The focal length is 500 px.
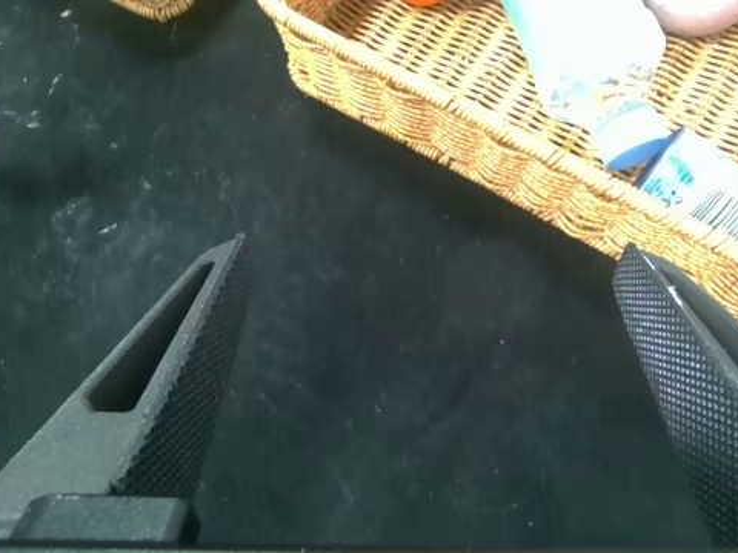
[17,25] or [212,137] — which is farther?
[17,25]

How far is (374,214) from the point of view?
29.9cm

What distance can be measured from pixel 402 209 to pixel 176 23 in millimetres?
216

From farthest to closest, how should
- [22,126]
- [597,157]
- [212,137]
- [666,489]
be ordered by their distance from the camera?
[22,126] > [212,137] > [597,157] > [666,489]

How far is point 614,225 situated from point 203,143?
0.251 metres

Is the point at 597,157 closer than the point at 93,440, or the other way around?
the point at 93,440

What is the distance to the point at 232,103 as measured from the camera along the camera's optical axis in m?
0.333

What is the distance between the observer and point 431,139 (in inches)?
11.18

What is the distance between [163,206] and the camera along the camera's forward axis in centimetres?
32.0

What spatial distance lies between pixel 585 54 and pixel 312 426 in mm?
240

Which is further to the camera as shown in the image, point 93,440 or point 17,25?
point 17,25

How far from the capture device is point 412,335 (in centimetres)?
27.6

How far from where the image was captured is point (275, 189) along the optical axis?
0.312 metres

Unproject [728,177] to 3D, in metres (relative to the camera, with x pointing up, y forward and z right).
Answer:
(0.046, 0.221, 0.166)

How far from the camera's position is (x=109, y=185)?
329 mm

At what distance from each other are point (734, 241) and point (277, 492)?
24.7 cm

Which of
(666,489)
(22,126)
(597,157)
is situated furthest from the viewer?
(22,126)

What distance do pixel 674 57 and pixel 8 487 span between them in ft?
1.194

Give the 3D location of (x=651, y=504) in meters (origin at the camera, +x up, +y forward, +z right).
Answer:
(-0.113, 0.236, 0.139)

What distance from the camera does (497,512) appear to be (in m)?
0.246

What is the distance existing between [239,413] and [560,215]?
207 mm

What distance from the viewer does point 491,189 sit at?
28.9cm

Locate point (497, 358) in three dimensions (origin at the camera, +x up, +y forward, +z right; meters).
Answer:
(-0.044, 0.266, 0.070)
